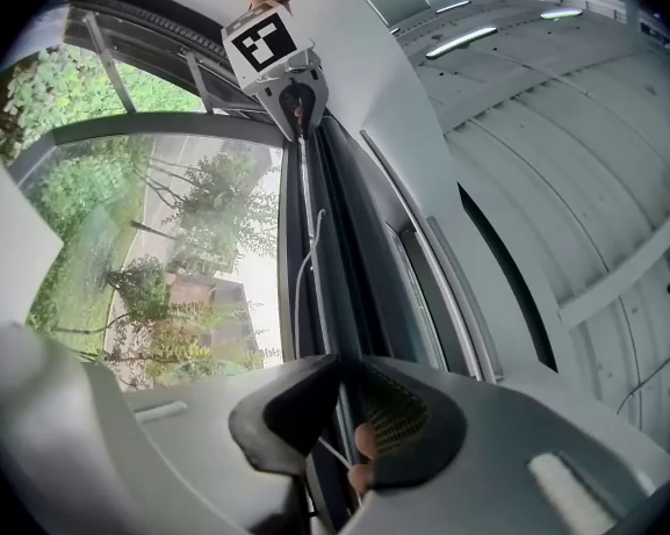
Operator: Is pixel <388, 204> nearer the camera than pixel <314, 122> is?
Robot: No.
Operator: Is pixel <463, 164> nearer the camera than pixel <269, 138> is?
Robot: No.
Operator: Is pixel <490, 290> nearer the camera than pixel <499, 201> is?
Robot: Yes.
